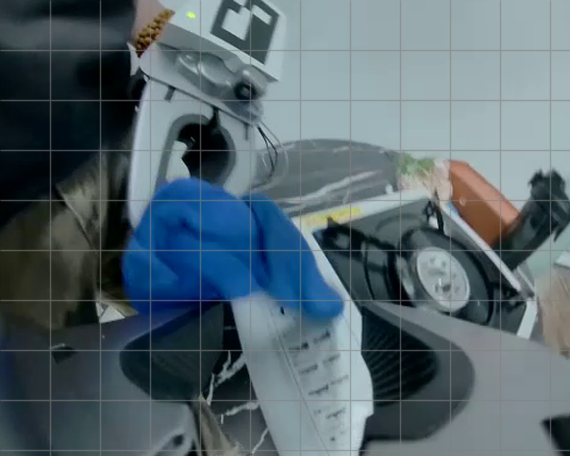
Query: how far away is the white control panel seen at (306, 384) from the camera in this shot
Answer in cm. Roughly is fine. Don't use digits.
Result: ten centimetres
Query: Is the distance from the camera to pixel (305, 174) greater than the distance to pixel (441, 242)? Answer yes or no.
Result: yes
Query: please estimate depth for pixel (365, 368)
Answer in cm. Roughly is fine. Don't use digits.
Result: eleven centimetres
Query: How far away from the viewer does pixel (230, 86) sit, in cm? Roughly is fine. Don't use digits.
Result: twelve centimetres
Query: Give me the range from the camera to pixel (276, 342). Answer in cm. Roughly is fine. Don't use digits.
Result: twelve centimetres
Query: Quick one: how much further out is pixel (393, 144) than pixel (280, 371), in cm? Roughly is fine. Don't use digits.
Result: fifty-two centimetres
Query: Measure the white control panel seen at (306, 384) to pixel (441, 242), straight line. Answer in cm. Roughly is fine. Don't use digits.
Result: twenty-two centimetres
